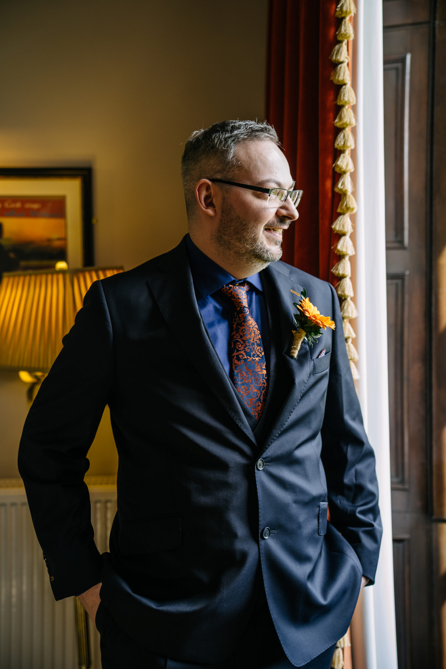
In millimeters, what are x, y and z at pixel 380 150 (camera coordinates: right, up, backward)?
(500, 587, -1363)

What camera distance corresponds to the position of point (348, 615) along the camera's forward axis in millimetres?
1071

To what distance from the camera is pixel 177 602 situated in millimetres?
932

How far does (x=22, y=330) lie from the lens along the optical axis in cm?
160

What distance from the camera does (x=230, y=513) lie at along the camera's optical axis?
3.07 ft

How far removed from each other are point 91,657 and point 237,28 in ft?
8.94

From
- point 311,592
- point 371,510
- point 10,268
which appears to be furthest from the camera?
point 10,268

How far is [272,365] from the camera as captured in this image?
1.04 m

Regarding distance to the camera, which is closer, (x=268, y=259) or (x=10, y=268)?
(x=268, y=259)

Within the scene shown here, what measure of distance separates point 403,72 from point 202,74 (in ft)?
2.91

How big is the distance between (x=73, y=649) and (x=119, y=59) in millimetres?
2505

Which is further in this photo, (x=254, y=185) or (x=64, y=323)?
(x=64, y=323)

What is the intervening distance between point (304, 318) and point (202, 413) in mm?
347

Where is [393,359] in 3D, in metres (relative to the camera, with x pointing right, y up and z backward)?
(0.61, -0.09, -1.54)

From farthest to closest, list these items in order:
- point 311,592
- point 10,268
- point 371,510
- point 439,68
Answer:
point 10,268
point 439,68
point 371,510
point 311,592

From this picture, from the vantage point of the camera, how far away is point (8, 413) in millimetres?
1967

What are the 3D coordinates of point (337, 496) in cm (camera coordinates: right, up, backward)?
(33, -46, -123)

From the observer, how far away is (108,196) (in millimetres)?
1961

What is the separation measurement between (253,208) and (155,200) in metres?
1.03

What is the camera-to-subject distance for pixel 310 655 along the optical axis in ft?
3.16

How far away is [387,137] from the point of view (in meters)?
1.51

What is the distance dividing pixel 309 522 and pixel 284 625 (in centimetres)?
22

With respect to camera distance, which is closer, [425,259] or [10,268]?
[425,259]
